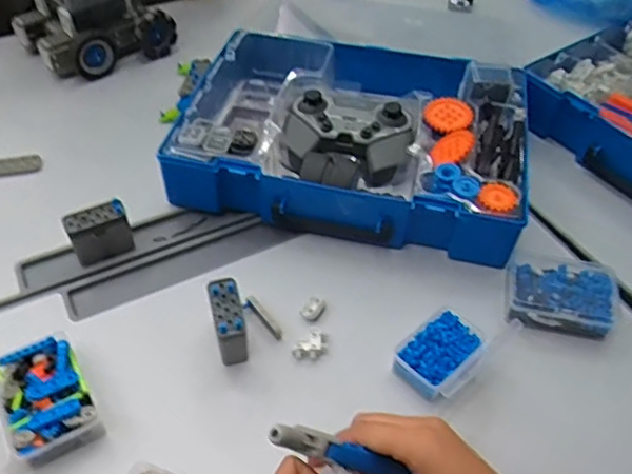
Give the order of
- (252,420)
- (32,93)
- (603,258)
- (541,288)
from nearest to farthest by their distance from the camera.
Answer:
(252,420) < (541,288) < (603,258) < (32,93)

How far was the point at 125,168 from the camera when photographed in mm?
694

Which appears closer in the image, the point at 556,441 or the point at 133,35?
the point at 556,441

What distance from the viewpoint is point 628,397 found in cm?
51.4

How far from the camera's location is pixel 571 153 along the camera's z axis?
0.706m

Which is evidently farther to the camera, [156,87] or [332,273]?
[156,87]

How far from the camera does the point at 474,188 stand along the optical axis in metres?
0.576

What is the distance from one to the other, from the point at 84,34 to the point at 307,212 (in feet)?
1.319

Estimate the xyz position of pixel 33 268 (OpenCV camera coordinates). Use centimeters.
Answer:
(-27.4, 3.0, 59.0)

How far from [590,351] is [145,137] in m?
0.532

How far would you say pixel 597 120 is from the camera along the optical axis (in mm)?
664

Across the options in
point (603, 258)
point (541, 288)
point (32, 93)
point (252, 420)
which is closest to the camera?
point (252, 420)

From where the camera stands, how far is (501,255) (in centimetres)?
57.3

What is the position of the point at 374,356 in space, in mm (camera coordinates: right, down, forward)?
(51, 104, 528)

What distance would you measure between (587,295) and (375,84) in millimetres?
365

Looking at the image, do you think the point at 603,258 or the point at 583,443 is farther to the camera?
the point at 603,258

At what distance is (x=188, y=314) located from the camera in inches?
21.23

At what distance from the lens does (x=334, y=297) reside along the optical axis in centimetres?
56.6

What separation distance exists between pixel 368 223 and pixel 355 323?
101 millimetres

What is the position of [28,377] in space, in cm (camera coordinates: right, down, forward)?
(-22.6, 11.1, 48.0)

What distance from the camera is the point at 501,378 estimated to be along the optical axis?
519 millimetres

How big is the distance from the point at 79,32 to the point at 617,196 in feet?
2.220

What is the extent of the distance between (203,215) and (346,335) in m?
0.206
